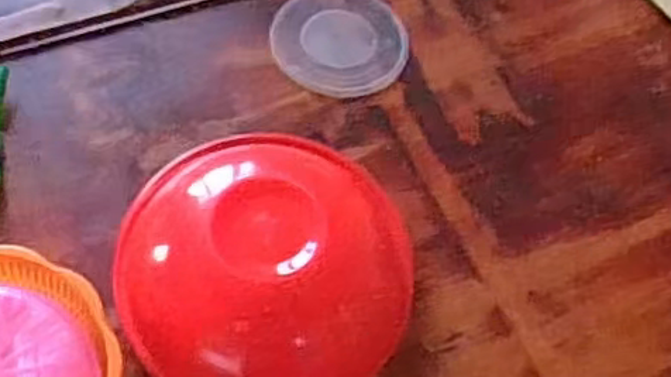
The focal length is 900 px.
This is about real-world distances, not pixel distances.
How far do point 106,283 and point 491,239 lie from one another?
350 millimetres

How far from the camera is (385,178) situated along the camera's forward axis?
871 mm

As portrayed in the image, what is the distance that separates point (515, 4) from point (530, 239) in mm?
308

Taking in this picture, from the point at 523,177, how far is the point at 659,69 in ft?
0.68

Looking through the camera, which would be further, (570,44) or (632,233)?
(570,44)

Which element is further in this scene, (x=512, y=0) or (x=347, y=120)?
(x=512, y=0)

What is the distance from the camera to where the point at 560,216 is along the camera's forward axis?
33.75 inches

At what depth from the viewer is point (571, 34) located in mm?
983

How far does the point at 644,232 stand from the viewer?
0.85m

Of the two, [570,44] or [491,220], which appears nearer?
[491,220]

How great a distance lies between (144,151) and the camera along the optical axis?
0.86 meters

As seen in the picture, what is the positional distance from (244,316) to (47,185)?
9.57 inches

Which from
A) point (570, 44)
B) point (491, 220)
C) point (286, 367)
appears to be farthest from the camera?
point (570, 44)

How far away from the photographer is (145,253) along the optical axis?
2.441ft

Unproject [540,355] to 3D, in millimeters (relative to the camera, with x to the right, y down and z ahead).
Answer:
(172, 139, 787)

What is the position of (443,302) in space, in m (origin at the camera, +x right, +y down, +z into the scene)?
(0.094, 0.100, 0.811)

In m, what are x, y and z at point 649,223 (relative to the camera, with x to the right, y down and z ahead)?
(0.289, 0.031, 0.861)

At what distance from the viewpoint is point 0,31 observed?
90.0 cm

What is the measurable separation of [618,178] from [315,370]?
379mm

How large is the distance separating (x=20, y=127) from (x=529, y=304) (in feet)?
1.64

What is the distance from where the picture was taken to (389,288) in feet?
2.46

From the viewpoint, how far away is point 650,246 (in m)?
0.85

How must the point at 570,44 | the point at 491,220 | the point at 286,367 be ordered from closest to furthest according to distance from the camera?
the point at 286,367
the point at 491,220
the point at 570,44
